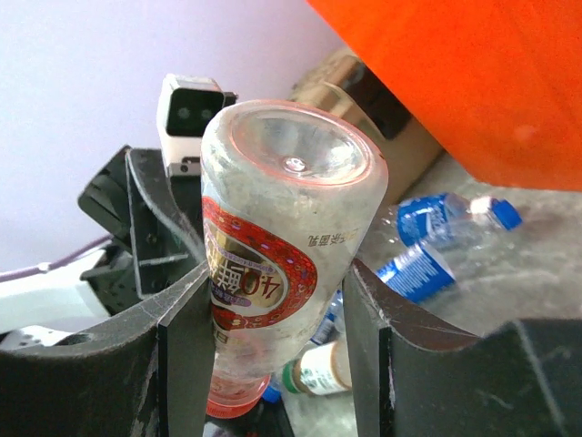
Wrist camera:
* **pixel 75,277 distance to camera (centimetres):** 38.9
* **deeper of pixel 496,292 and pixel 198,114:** pixel 496,292
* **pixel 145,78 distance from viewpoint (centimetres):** 68.0
